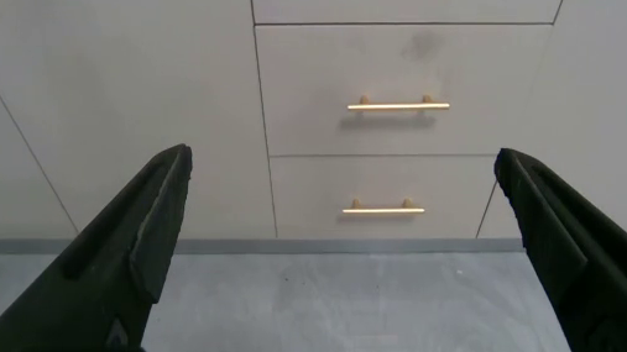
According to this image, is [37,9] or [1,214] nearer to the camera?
[37,9]

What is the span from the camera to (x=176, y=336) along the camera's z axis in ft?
2.53

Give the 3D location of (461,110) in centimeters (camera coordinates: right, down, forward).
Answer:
(22.9, -10.1, 62.1)

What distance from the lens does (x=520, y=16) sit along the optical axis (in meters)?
0.53

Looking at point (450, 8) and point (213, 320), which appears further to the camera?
point (213, 320)

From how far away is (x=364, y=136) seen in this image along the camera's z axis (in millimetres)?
651

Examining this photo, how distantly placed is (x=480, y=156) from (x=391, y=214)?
0.19 m

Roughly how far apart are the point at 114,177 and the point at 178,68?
261mm

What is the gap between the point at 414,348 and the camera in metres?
0.75

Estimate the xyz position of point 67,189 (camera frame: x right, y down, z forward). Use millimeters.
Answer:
(-444, 25, 730)

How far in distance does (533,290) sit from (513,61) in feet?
1.70

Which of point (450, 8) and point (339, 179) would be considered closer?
point (450, 8)

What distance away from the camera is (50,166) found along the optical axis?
2.279 ft

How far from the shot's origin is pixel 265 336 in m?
0.77

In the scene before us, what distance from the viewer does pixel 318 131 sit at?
0.65 meters

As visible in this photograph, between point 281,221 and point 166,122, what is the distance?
28.3 centimetres

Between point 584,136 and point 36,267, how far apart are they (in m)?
1.12

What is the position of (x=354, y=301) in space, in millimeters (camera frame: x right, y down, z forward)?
(82, 255, 821)

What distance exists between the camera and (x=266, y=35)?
0.54 meters

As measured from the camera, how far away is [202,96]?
1.992 feet

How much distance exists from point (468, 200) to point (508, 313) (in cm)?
25.3
